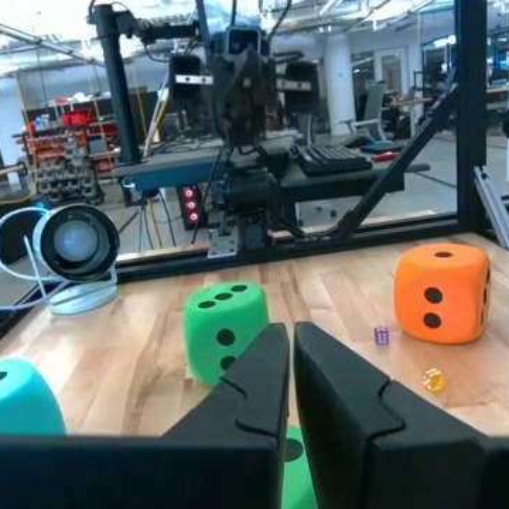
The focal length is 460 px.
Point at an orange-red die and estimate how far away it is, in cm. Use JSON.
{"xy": [444, 269], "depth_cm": 43.0}
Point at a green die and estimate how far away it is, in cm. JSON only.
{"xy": [226, 316], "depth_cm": 41.2}
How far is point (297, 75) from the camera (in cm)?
58.6
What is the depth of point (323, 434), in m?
0.080
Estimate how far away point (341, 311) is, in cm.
54.9
